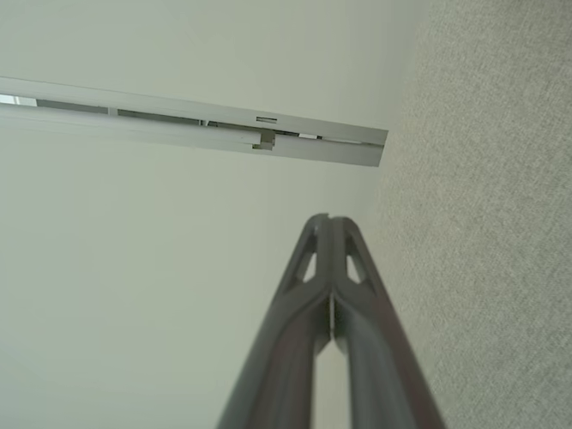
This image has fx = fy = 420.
* **line length the surface at 532,251 to the surface at 522,123:** 0.064 m
* **estimated depth of the surface at 364,314:** 0.073 m
* **the surface at 525,331 depth estimate:** 0.190 m
* **measured depth of the surface at 524,222:** 0.195 m
* **measured depth of the surface at 532,251:** 0.189 m
* **the surface at 529,149 depth:** 0.196 m
